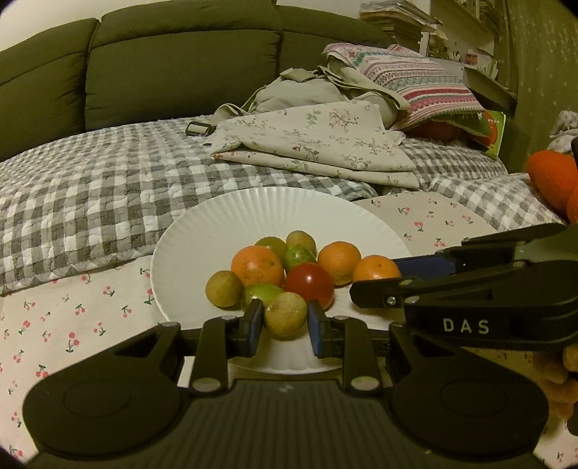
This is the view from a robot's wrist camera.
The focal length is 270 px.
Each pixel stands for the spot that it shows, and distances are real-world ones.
the spot at (442, 223) / the spot at (369, 84) distance:
14.7 inches.
closest to lens, the spot at (189, 86) or the spot at (442, 223):
The spot at (442, 223).
camera depth of the spot at (265, 132):
15.9 inches.
distance between the spot at (422, 178) and the spot at (132, 308):
17.4 inches.
the spot at (369, 84) range from camera:
19.4 inches.
camera range to the spot at (273, 60):
25.8 inches.
the spot at (132, 308) observed depth:
7.6 inches.
estimated depth of the spot at (422, 178):
15.6 inches.
